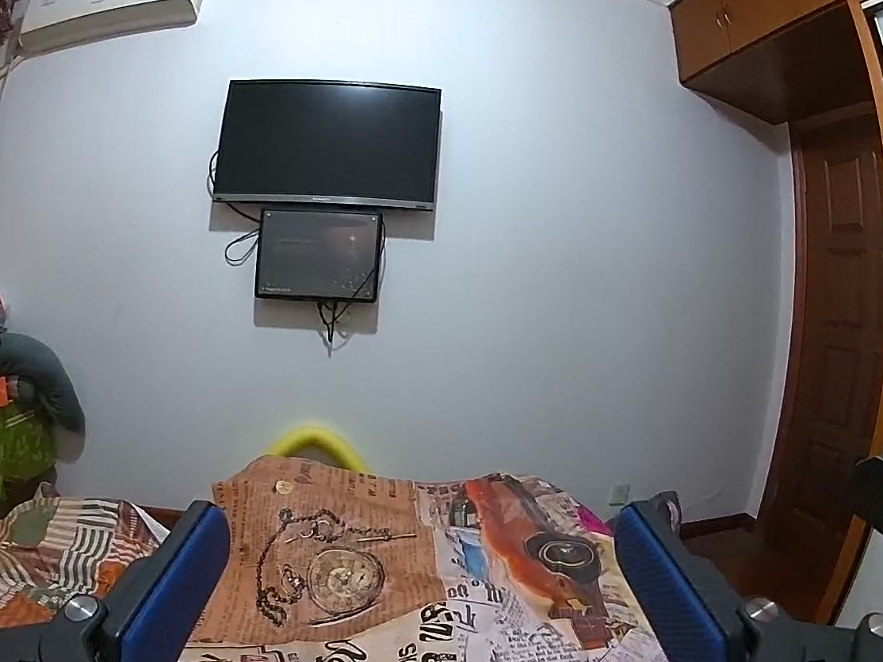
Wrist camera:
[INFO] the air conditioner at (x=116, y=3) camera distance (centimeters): 116
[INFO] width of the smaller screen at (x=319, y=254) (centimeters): 40
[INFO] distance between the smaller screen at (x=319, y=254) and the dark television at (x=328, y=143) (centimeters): 38
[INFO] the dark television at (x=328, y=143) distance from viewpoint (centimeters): 145
